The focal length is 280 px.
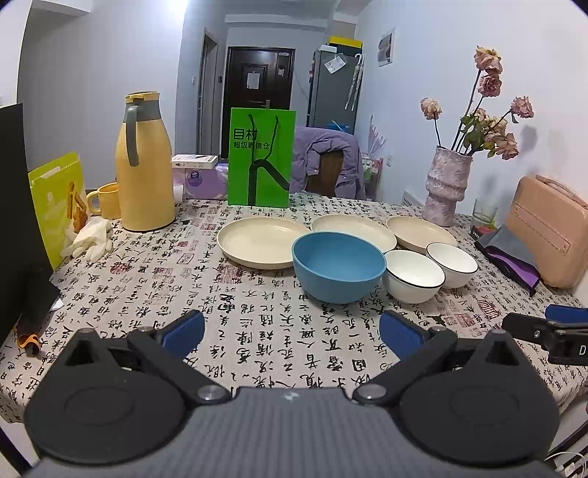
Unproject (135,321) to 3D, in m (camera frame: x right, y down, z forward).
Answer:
(-0.227, 0.111, 0.340)

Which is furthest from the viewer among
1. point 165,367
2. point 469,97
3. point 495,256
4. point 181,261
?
point 469,97

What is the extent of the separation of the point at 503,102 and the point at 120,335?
55.14 inches

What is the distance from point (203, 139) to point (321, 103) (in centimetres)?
191.4

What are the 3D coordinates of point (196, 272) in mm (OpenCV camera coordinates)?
(-170, 48, 464)

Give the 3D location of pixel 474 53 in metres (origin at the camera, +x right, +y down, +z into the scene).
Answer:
(0.913, -0.963, 0.895)

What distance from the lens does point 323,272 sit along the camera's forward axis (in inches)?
18.93

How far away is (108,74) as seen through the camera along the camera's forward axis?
6.930 ft

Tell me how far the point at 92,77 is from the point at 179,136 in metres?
1.42

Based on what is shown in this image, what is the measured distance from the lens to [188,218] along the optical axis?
2.124ft

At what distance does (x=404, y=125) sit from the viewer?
179.0cm

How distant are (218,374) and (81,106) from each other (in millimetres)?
3583

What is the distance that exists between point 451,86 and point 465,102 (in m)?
0.19

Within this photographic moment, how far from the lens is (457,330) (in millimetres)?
378

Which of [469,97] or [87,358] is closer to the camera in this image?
[87,358]

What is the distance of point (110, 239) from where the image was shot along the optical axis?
53.1cm

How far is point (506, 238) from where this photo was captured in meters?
0.59

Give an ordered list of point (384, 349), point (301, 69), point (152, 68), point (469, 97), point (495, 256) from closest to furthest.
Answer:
1. point (384, 349)
2. point (495, 256)
3. point (469, 97)
4. point (152, 68)
5. point (301, 69)

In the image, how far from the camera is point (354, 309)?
16.45 inches

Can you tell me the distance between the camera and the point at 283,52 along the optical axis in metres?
4.04

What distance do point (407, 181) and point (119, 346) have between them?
6.406ft

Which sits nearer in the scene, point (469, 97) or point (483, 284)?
point (483, 284)
